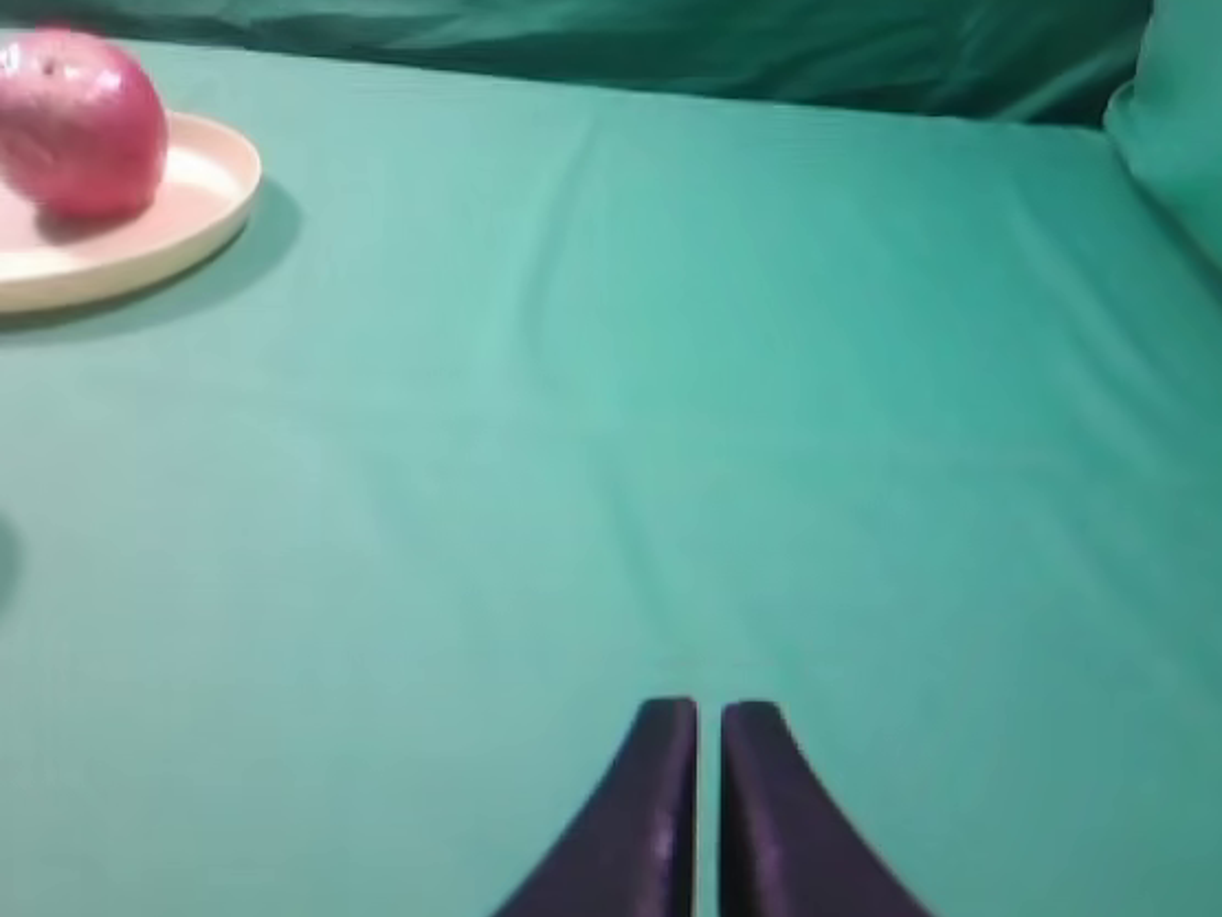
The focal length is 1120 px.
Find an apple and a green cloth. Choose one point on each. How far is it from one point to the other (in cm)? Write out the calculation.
Apple: at (80, 106), depth ≈ 47.1 cm
Green cloth: at (574, 403), depth ≈ 43.0 cm
Difference in the image plane ≈ 24.6 cm
Depth difference = 47.1 - 43.0 = 4.1 cm
Straight-line distance = sqrt(difference in the image plane^2 + depth difference^2) = sqrt(24.6^2 + 4.1^2) = 24.9 cm
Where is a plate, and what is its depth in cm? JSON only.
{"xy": [56, 264], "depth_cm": 48.0}
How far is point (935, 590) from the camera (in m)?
0.361
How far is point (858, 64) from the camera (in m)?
0.706
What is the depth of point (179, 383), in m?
0.424
